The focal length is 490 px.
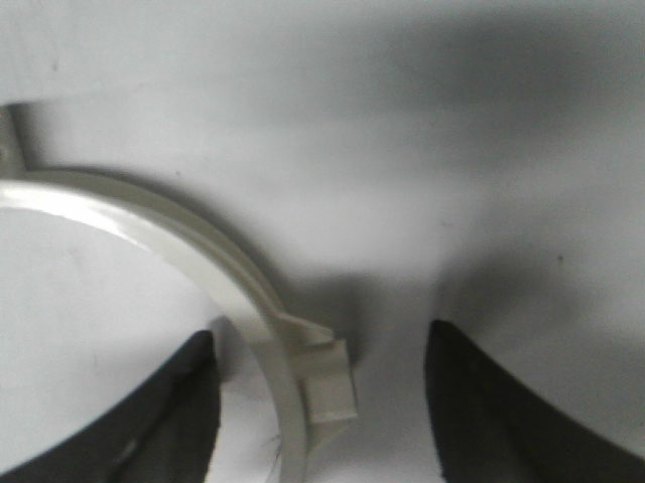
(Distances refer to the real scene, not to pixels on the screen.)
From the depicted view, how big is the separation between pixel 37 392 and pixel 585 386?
0.149 meters

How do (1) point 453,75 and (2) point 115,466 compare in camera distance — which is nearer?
(2) point 115,466

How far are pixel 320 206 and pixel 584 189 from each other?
67 mm

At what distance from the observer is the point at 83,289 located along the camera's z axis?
5.11 inches

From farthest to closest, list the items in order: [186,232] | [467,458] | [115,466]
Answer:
1. [186,232]
2. [467,458]
3. [115,466]

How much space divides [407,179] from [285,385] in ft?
0.193

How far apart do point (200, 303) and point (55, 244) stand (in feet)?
0.128

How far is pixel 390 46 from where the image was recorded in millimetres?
120

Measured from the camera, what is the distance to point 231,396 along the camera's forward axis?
0.446 feet

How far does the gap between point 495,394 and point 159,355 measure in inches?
3.51

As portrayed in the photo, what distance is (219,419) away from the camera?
0.107 metres

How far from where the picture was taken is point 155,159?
123mm

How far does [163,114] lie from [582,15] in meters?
0.103

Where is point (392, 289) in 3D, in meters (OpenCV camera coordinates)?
(0.019, 0.016, 0.132)

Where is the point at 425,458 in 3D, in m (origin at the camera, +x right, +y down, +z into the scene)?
(0.030, 0.065, 0.142)

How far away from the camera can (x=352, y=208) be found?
5.02 inches

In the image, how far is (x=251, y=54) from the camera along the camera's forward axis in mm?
120

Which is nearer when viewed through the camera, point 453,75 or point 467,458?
point 467,458

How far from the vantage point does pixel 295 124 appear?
0.123 metres

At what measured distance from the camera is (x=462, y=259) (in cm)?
13.1

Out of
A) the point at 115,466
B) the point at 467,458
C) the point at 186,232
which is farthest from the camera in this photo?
the point at 186,232

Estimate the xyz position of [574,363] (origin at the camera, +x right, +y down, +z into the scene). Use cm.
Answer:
(7.0, 3.7, 13.7)

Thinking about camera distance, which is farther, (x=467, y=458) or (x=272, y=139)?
(x=272, y=139)
